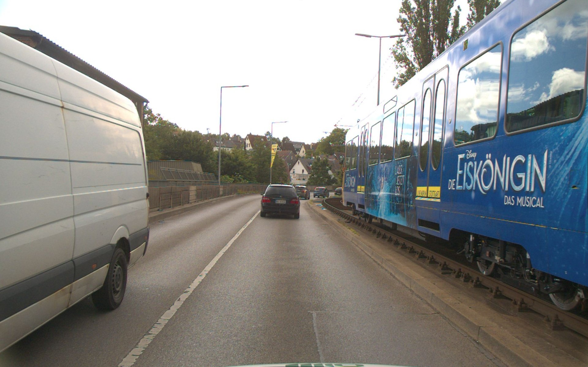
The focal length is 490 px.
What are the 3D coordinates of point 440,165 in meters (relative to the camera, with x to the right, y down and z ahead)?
(2.30, -0.22, 7.99)

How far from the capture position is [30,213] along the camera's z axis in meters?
3.68

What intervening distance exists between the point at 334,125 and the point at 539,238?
39240 millimetres

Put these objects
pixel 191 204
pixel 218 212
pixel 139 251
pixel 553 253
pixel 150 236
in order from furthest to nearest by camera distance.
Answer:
pixel 191 204 → pixel 218 212 → pixel 150 236 → pixel 139 251 → pixel 553 253

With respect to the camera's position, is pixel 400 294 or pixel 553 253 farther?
pixel 400 294

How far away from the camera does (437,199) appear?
804cm

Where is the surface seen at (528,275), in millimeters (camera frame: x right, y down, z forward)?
(2649, 1043, 5713)

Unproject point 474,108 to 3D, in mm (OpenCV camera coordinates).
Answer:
(4344, -1690, 12219)

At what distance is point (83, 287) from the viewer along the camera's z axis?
478 cm

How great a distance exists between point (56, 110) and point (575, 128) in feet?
14.9

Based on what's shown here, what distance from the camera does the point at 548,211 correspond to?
4.68 metres

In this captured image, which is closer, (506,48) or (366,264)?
(506,48)

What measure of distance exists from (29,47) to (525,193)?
4833 millimetres

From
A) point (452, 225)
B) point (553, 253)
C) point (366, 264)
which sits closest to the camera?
point (553, 253)

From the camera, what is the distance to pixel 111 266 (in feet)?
17.8

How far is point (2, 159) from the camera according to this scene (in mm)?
3422

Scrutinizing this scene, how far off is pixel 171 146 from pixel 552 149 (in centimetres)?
6936

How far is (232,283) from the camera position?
757 cm

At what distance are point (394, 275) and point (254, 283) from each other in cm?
244

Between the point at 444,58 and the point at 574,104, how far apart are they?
398cm

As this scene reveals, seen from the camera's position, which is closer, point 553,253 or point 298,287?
point 553,253

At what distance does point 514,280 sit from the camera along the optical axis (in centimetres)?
637

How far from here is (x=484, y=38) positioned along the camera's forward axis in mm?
6571
